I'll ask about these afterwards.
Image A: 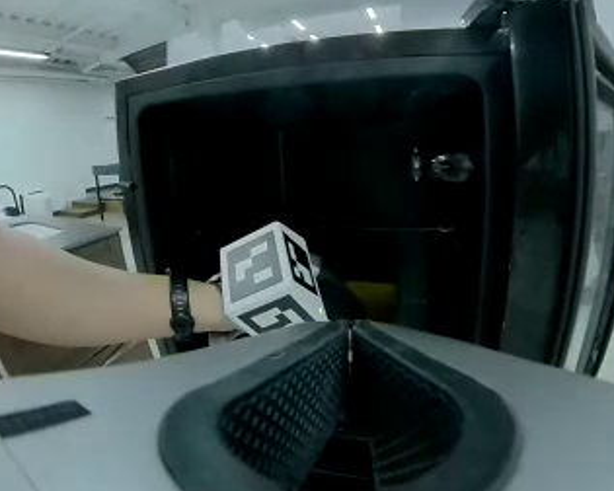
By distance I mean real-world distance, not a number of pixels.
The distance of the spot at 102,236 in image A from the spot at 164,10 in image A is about 4.0 m.
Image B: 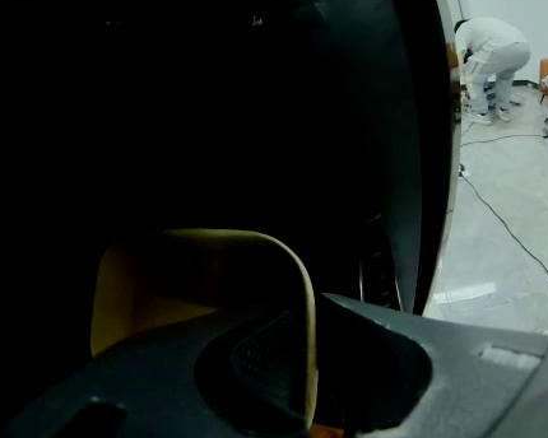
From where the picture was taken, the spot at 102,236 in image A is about 0.8 m away.
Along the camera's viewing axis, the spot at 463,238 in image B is 0.6 m out.
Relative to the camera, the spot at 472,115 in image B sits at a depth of 1.1 m.
